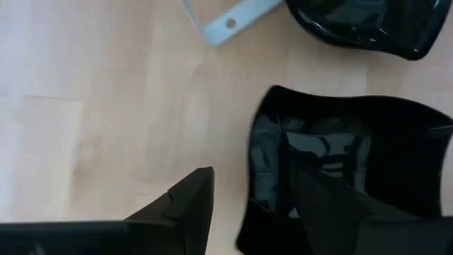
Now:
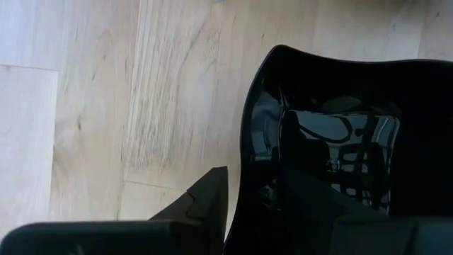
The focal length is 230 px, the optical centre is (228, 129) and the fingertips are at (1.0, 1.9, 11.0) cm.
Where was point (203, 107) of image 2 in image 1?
[201, 131]
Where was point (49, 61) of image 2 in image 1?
[76, 94]
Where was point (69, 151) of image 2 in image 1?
[87, 166]
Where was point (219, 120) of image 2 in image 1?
[214, 142]
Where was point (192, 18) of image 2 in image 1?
[192, 62]
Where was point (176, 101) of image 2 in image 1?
[179, 126]
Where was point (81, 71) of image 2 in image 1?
[101, 101]
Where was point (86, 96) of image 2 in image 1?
[104, 122]
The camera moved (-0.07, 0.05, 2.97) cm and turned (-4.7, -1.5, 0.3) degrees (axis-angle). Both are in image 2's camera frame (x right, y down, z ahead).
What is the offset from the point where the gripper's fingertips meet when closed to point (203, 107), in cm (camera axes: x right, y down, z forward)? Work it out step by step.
Same point in image 1: (201, 131)
Lens distortion: small
Without the rotation = (201, 131) rotated by (4.7, 1.5, -0.3) degrees = (207, 112)
Parallax in y = 112 - 107 = 5 px, too small to triangulate
Depth by eye ≈ 12.0 cm
Right of the camera = (x - centre x) · depth / focal length = (203 - 228) · 12.0 / 230 = -1.3 cm
Down from the camera = (y - centre y) · depth / focal length = (107 - 129) · 12.0 / 230 = -1.1 cm
Offset = (right, down, depth) - fingertips = (-1.3, -1.1, 12.0) - (1.0, 1.9, 11.0) = (-2.3, -3.0, 1.0) cm
Is that point where the fingertips would close? no
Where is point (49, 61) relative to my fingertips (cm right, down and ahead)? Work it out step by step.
Same point in image 1: (76, 94)
Lens distortion: small
Without the rotation = (76, 94) rotated by (4.7, 1.5, -0.3) degrees = (82, 76)
Parallax in x = 82 - 49 = 33 px
Pixels from centre = 82 - 228 = -146 px
Depth = (focal length · move right - pixels from centre · move ahead) / parallax = (230 · (-0.07) - (-146) · 2.97) / 33 = (-16.1 - (-433.62)) / 33 = 417.52 / 33 = 12.7 cm
Right of the camera = (x - centre x) · depth / focal length = (49 - 228) · 12.7 / 230 = -9.9 cm
Down from the camera = (y - centre y) · depth / focal length = (61 - 129) · 12.7 / 230 = -3.8 cm
Offset = (right, down, depth) - fingertips = (-9.9, -3.8, 12.7) - (1.0, 1.9, 11.0) = (-10.9, -5.7, 1.7) cm
Is that point where the fingertips would close? no
